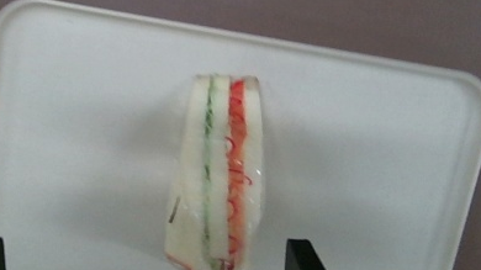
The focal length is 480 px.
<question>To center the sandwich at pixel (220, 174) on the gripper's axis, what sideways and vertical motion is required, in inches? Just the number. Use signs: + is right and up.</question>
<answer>1.5, -1.2</answer>
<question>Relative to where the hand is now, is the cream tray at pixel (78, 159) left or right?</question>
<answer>left</answer>
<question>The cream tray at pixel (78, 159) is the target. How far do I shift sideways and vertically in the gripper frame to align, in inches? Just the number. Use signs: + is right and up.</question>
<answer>-2.7, -1.3</answer>
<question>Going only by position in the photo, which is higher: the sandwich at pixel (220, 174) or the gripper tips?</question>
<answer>the sandwich at pixel (220, 174)</answer>
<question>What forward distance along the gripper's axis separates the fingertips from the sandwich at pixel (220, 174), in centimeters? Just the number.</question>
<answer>16.0</answer>
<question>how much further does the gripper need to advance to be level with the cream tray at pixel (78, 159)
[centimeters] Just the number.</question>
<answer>20.1</answer>
